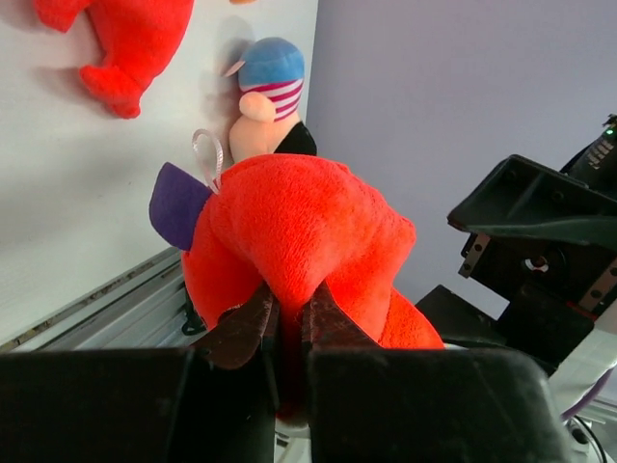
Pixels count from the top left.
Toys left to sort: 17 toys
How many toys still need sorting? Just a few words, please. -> 17 toys
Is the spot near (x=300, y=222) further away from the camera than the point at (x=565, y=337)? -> No.
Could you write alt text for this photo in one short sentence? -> A black robot gripper pinches a bright red plush toy beside a white surface with other soft toys on it.
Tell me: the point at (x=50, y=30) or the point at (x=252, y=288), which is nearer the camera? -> point at (x=252, y=288)
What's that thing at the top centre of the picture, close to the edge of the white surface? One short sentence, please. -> It's a soft toy figure with a blue cap and a striped band below it.
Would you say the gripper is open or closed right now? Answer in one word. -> Closed
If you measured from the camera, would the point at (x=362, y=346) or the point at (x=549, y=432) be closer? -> point at (x=549, y=432)
